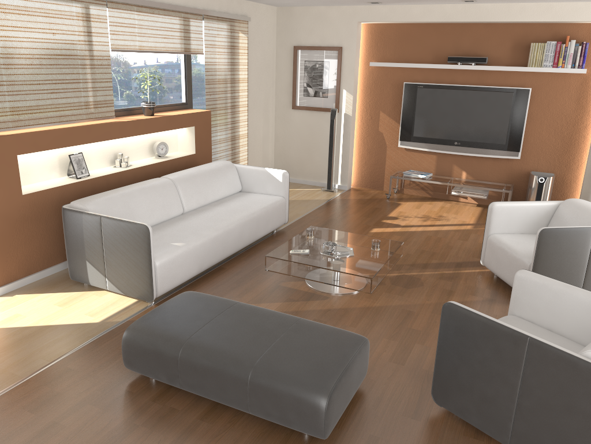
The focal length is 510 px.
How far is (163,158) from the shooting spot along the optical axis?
5598 millimetres

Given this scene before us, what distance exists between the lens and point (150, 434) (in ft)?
8.41

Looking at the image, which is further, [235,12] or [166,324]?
[235,12]

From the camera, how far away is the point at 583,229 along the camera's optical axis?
389cm

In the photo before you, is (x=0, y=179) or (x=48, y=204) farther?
(x=48, y=204)

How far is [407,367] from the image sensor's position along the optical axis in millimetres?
3190

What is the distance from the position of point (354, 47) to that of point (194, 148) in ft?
8.80

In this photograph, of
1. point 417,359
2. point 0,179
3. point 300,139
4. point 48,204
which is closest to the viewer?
point 417,359

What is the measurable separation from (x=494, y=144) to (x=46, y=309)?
5.51 m

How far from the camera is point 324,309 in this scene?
3.90 meters

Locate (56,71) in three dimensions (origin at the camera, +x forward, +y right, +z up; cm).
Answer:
(421, -197, 124)

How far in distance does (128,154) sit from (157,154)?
0.34 m

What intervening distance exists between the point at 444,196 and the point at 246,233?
348cm

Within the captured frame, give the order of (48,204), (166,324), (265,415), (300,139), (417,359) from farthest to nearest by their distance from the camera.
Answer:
1. (300,139)
2. (48,204)
3. (417,359)
4. (166,324)
5. (265,415)

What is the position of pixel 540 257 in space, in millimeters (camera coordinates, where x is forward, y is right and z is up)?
(3907, 1870, -271)

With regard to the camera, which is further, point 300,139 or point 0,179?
point 300,139

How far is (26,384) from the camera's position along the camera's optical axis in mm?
2917

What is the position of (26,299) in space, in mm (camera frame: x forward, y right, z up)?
(3913, -2058, -593)

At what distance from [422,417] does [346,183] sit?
5.04 meters

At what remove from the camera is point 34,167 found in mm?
4361

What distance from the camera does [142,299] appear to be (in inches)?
152

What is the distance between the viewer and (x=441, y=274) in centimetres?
463

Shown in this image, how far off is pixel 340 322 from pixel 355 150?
14.1ft
